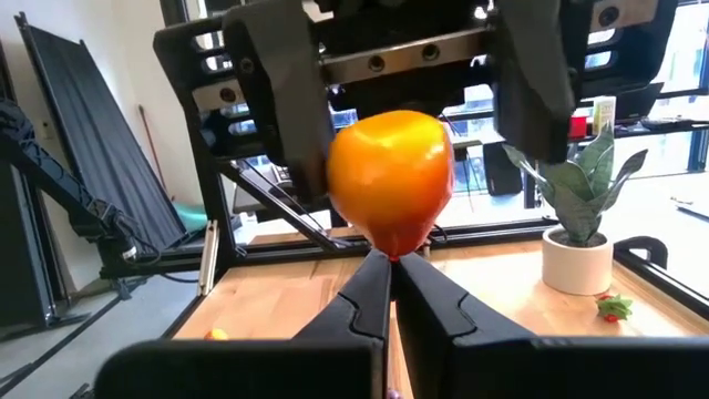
Check if the point at column 407, row 144 is closer to camera than the point at column 504, row 279. Write 1 for yes and 0 for no.
=> 1
Who's farther from the camera here, the point at column 555, row 177 or the point at column 353, row 151?
=> point at column 555, row 177
camera to the point at column 655, row 161 distance pls
In centimeters, please.
=> 339.3
